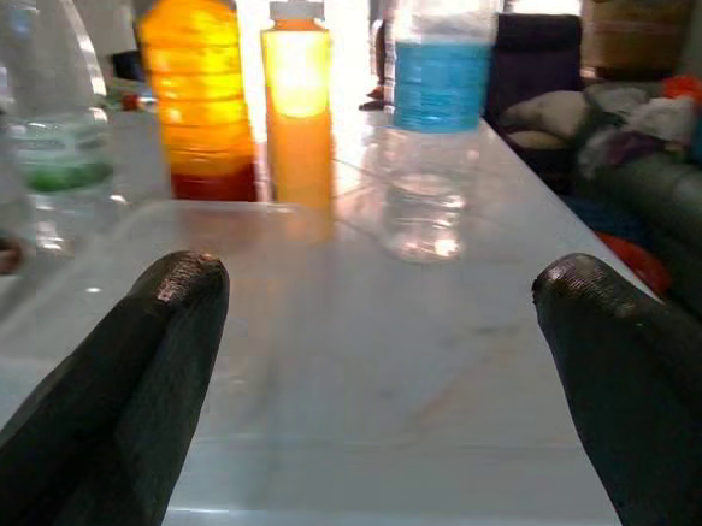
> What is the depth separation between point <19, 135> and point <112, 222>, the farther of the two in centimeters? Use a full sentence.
The extra depth of point <112, 222> over point <19, 135> is 4.8 centimetres.
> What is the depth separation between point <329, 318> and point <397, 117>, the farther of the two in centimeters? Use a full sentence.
The extra depth of point <397, 117> over point <329, 318> is 4.7 centimetres.
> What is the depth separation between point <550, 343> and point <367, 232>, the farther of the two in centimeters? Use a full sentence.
The extra depth of point <367, 232> over point <550, 343> is 27.0 centimetres.
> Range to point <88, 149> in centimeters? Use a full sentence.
Point <88, 149> is at a depth of 31.4 centimetres.
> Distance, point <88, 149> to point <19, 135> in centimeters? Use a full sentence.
The segment joining point <88, 149> and point <19, 135> has a length of 3.9 centimetres.
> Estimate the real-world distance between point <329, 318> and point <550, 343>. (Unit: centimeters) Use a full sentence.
The distance from point <329, 318> to point <550, 343> is 17.3 centimetres.
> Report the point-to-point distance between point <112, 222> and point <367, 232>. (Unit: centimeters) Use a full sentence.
The estimated distance from point <367, 232> to point <112, 222> is 18.6 centimetres.
